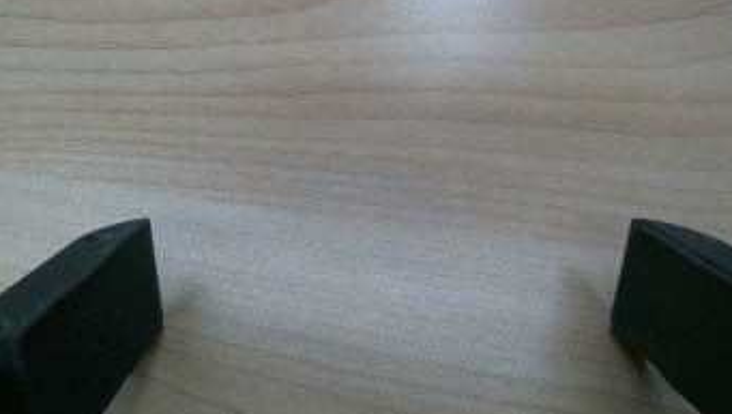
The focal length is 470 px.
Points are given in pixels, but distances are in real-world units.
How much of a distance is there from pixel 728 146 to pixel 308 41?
114 millimetres

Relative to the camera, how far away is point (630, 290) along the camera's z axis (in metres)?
0.085

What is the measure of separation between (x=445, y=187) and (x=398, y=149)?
1.5 centimetres

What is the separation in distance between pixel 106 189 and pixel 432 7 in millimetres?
104

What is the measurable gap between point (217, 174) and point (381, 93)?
48 millimetres

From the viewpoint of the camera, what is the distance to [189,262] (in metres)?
0.102

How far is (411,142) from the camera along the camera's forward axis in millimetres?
118

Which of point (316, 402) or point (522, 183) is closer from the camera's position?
point (316, 402)

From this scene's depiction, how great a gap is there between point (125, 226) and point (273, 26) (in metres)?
0.081

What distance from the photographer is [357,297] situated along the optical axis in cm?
10.0

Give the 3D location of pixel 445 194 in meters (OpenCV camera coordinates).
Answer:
(0.019, -0.003, 0.112)

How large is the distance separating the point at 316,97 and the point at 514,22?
6.4 centimetres

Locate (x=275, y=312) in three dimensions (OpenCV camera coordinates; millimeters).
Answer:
(-19, 22, 98)

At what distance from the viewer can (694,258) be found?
72mm

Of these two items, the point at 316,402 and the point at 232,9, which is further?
the point at 232,9

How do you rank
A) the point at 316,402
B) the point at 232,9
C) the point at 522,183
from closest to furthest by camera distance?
1. the point at 316,402
2. the point at 522,183
3. the point at 232,9

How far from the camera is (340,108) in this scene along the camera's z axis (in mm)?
122

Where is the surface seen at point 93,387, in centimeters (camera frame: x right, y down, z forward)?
(-3.9, 2.6, 6.4)

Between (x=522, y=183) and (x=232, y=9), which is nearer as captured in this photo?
(x=522, y=183)

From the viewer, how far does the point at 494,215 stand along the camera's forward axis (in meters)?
0.110

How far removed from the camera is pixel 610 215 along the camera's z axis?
11.1 cm

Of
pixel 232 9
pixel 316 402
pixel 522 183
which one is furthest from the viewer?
pixel 232 9

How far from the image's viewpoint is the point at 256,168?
0.371 ft
